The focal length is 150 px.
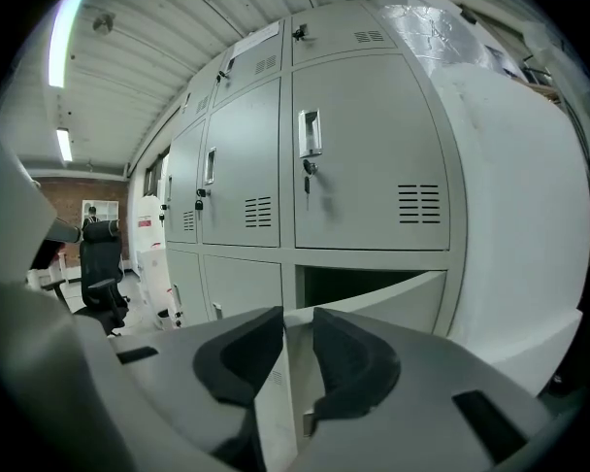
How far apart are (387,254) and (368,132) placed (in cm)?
20.6

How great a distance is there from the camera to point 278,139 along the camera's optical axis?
27.0 cm

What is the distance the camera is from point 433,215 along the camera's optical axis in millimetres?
171

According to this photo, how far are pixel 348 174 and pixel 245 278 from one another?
0.30 meters

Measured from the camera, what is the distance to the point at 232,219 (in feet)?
1.08

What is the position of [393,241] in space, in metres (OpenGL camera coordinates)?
(0.152, -0.008, -0.200)

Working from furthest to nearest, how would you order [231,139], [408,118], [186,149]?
[186,149] → [231,139] → [408,118]

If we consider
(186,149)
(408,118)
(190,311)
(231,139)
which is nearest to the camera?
(408,118)

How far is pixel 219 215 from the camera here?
34.8cm

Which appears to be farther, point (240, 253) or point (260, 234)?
point (240, 253)

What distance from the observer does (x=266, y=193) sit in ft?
0.94

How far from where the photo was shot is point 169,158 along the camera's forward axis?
49.1 cm

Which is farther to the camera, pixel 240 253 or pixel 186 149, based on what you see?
pixel 186 149

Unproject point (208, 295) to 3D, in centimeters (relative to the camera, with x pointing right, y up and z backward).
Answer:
(-26.9, -18.5, -39.8)

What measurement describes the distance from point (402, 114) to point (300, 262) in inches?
12.80

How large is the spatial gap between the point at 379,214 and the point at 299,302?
8.70 inches

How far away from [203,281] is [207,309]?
0.330ft

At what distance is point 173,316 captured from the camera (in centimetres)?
97.3

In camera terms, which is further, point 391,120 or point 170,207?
point 170,207

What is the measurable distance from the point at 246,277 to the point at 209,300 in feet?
0.67

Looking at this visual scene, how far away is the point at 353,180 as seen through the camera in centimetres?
21.9

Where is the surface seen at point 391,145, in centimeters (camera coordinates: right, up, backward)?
(15.6, 14.7, -18.8)

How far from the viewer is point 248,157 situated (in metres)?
0.30
